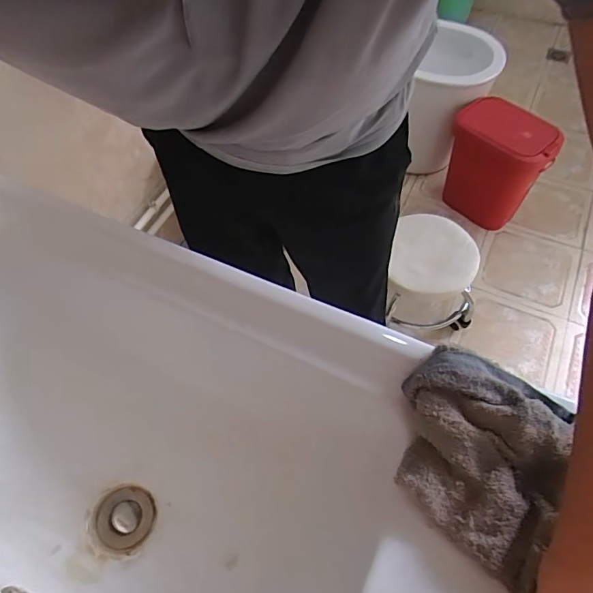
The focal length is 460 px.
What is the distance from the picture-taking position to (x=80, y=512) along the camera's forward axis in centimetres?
49.7

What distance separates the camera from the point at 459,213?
161.1 centimetres

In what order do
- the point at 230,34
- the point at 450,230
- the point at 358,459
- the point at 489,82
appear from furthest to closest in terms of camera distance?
the point at 489,82
the point at 450,230
the point at 358,459
the point at 230,34

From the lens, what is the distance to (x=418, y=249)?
127.3 cm

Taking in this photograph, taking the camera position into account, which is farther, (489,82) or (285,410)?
(489,82)

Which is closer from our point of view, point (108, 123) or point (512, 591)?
point (512, 591)

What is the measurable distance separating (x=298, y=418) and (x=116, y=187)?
0.951 m

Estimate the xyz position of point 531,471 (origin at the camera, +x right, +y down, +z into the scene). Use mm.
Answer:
(177, 131, 344)

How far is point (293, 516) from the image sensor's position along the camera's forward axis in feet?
1.476

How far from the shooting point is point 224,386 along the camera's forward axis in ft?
1.734

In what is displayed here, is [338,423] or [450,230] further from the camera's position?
[450,230]

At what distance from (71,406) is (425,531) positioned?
413mm

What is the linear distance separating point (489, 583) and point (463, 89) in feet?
4.926

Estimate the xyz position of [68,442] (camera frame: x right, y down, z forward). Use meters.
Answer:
(-0.263, 0.168, 0.527)

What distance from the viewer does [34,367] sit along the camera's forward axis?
1.781 ft

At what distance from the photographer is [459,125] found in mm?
1469

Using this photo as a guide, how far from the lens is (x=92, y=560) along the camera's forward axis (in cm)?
47.5

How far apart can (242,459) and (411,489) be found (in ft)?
0.675

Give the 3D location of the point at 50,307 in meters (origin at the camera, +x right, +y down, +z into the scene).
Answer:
(-0.301, 0.014, 0.559)

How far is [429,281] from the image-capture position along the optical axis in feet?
3.996

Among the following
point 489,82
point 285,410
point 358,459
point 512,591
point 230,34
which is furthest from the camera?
point 489,82

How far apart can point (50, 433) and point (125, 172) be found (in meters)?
0.849

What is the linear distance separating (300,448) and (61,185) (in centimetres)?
88.9
